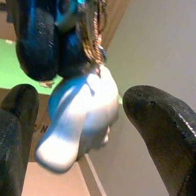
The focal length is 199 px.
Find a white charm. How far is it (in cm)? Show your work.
Pixel: (79, 114)
Edges: (67, 171), (93, 71)
Apparent span = √((93 − 67)² + (171 − 71)²) = 103 px
True span ≈ 4.4 cm
Depth = focal length × true span ÷ apparent span = 199 × 4.4 ÷ 103 = 8.5 cm
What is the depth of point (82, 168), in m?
1.005
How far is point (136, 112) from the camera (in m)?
0.092
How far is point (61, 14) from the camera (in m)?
0.081
